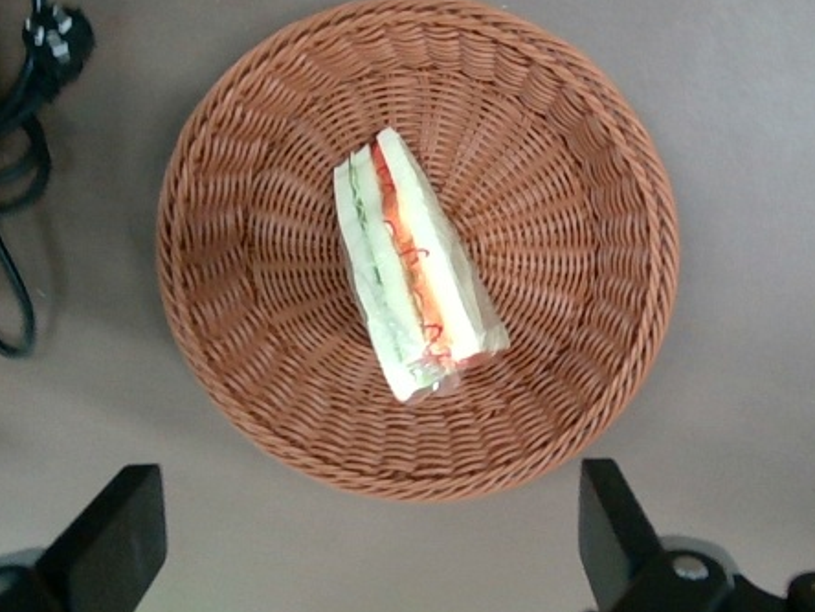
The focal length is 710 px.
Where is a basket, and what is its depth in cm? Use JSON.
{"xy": [588, 173], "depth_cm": 42.4}
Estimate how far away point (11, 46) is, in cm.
42.6
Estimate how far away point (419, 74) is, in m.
0.419
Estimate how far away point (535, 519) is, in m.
0.492
